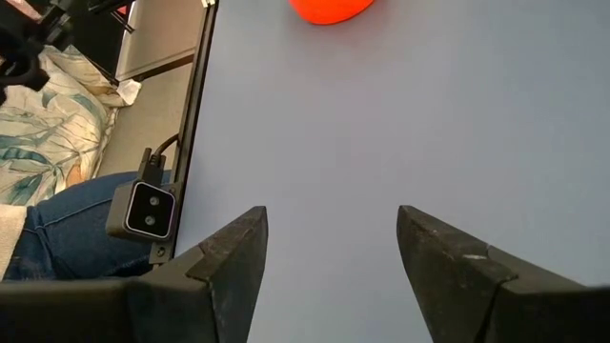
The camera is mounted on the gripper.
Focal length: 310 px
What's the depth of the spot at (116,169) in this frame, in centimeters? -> 167.6 cm
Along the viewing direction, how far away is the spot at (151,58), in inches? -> 78.6 in
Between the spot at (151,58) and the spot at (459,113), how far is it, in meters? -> 2.191 m
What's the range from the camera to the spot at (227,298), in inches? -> 2.5 in
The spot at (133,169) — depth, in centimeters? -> 161.5 cm
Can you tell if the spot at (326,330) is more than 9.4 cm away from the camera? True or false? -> true
